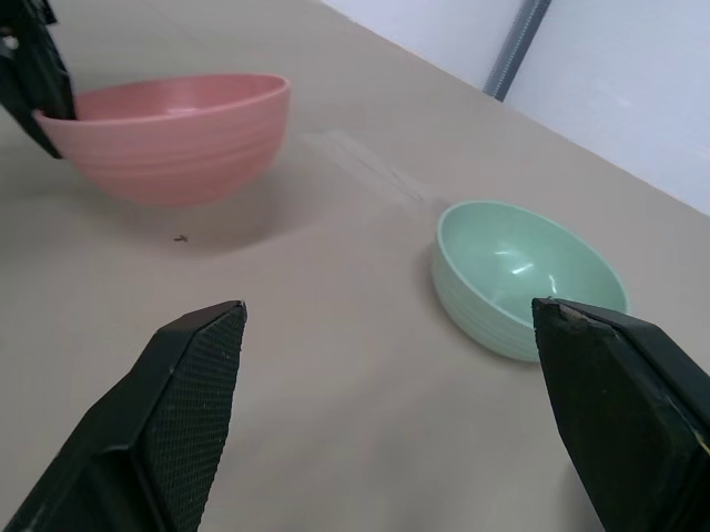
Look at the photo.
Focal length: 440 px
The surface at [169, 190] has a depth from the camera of 23 centimeters.
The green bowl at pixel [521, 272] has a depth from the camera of 32 centimeters.
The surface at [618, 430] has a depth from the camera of 7 centimeters.
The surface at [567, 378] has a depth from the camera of 8 centimeters.
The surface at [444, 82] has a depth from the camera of 80 centimeters.
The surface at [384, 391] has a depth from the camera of 24 centimeters.
